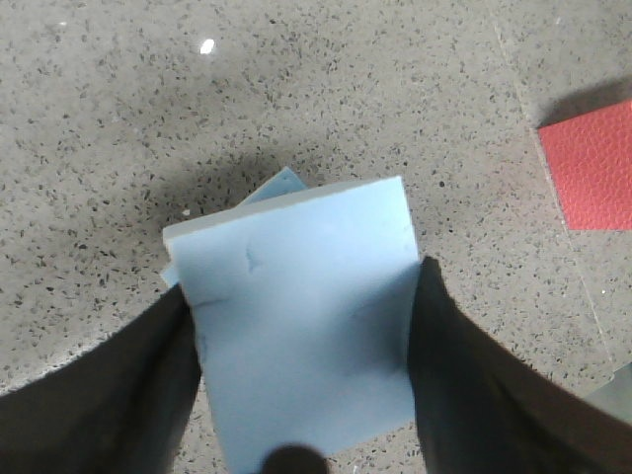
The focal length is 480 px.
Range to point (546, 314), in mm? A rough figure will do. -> around 269 mm
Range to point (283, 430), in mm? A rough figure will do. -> around 113 mm
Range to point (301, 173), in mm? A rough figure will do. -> around 236 mm
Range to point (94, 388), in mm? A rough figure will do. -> around 72 mm
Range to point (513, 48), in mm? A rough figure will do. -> around 269 mm
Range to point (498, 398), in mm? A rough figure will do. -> around 77 mm
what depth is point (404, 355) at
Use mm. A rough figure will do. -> around 119 mm
